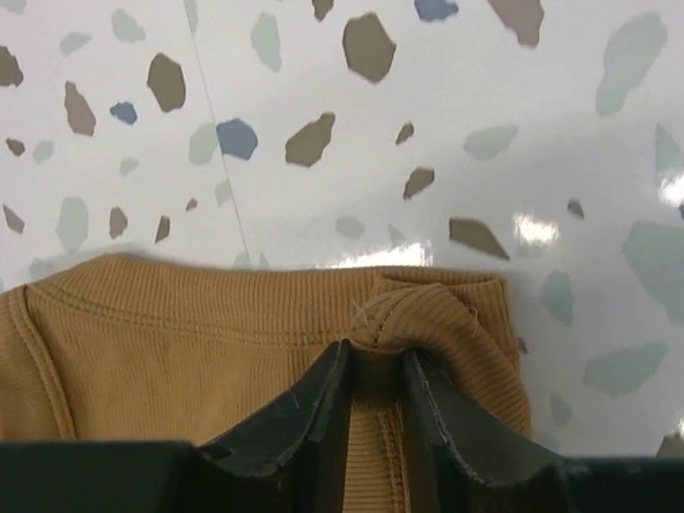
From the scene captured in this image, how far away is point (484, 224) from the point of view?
0.462ft

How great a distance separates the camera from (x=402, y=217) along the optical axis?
150 mm

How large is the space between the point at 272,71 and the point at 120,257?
0.275 feet

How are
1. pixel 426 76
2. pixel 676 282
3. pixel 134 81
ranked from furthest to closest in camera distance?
pixel 134 81
pixel 426 76
pixel 676 282

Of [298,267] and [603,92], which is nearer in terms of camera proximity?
[603,92]

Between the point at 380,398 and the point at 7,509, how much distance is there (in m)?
0.120

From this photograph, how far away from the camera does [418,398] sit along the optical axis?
10.0 centimetres

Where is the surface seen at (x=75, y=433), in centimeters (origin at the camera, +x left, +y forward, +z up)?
(10.2, 20.6, -6.8)

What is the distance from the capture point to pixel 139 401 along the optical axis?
0.193 m

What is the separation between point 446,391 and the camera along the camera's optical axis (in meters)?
0.101

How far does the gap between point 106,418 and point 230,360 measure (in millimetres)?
64

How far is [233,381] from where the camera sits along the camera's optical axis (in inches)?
6.88

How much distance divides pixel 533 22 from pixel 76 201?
0.540 ft

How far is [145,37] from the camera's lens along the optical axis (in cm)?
18.2

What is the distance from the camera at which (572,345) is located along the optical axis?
13.4 cm

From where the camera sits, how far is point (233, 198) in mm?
173

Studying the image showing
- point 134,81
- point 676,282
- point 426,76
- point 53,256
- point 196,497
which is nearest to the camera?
point 196,497

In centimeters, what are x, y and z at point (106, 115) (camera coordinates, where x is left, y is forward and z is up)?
(8.1, 19.2, 4.8)

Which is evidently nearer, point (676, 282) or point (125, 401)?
point (676, 282)

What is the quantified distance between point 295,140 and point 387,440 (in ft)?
0.303

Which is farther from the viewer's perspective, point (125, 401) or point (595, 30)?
point (125, 401)

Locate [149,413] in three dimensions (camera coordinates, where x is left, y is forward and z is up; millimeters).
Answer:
(69, 192, -57)

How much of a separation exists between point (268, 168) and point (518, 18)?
0.267 feet
